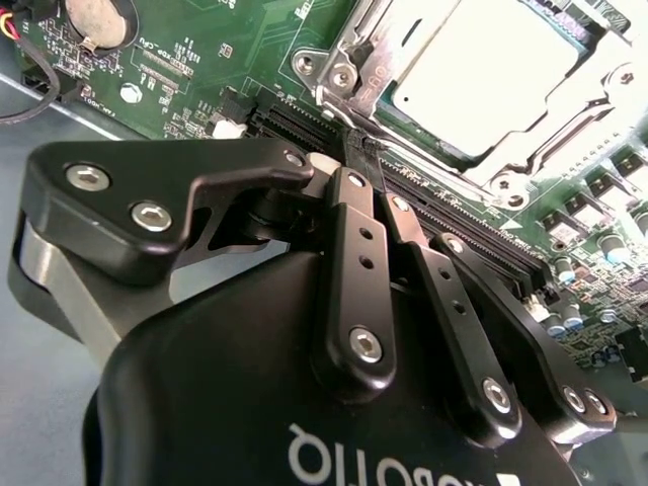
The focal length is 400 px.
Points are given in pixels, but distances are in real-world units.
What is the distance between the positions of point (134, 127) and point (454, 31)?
0.126 meters

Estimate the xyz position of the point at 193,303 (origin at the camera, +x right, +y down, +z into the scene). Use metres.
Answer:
(-0.022, 0.011, 0.069)

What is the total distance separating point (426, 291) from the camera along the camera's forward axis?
0.097m

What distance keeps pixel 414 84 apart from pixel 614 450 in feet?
0.561

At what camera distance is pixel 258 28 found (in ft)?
0.426

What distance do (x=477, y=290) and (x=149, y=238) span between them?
0.090 meters

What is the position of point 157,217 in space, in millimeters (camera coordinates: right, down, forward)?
(-30, -5, 74)

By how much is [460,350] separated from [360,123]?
0.090 meters

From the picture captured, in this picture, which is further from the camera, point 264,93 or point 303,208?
point 264,93

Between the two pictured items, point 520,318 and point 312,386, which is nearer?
point 312,386

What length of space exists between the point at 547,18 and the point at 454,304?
0.085m

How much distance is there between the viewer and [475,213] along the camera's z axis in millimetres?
164

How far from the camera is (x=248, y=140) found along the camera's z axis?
112mm

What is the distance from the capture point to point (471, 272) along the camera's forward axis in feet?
0.398

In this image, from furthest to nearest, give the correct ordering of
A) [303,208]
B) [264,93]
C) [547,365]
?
[264,93] → [303,208] → [547,365]

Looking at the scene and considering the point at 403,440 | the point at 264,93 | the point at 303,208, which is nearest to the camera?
the point at 403,440

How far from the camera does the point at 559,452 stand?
90mm

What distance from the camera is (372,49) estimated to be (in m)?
0.123

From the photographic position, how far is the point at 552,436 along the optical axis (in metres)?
0.089

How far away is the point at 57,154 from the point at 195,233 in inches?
1.38

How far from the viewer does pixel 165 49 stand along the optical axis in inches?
5.49

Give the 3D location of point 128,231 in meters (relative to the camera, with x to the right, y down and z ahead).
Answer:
(-0.033, -0.002, 0.069)
